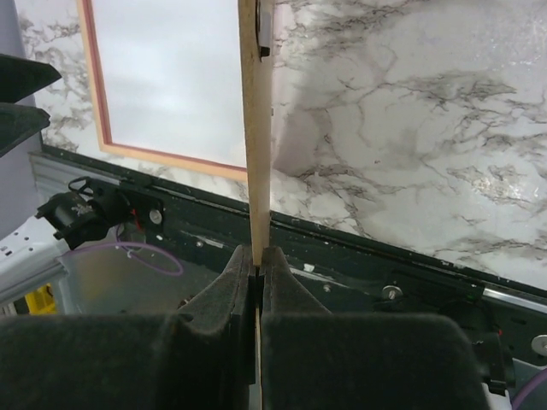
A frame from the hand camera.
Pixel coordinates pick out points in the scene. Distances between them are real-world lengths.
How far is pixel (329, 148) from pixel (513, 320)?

approximately 12.3 in

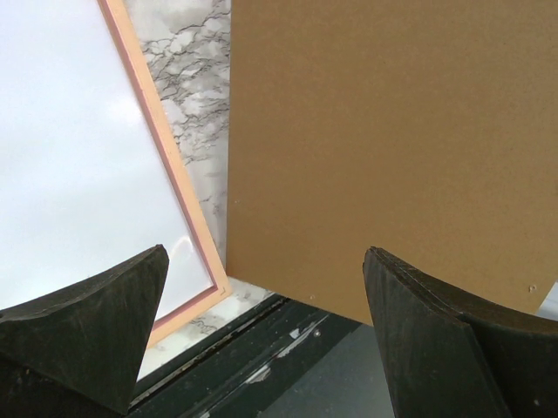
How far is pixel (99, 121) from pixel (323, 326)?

approximately 16.5 in

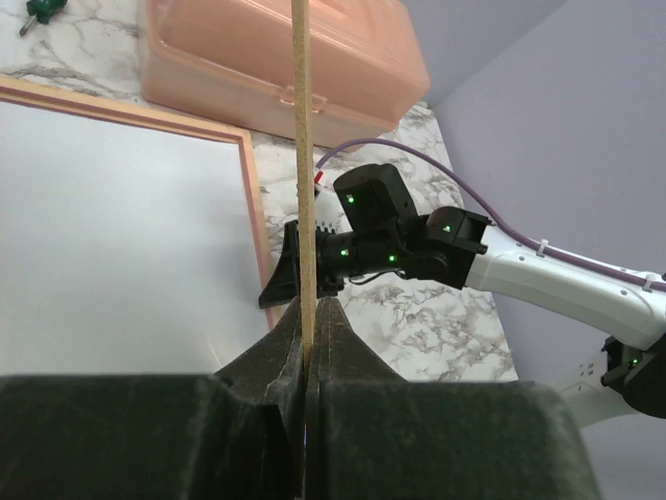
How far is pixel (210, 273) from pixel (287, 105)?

approximately 10.8 in

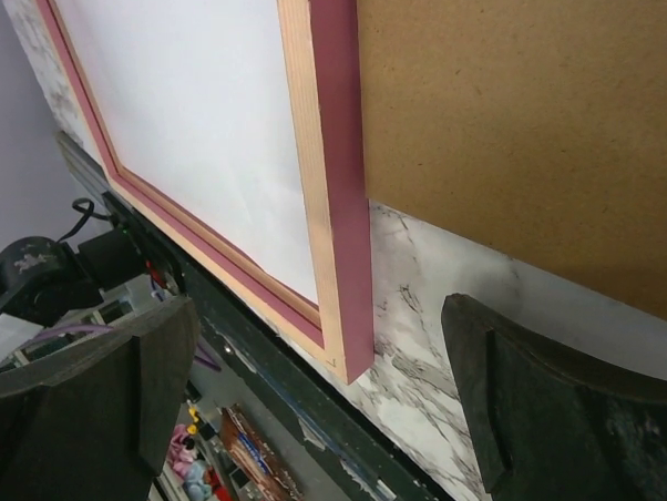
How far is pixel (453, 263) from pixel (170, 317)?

approximately 3.7 in

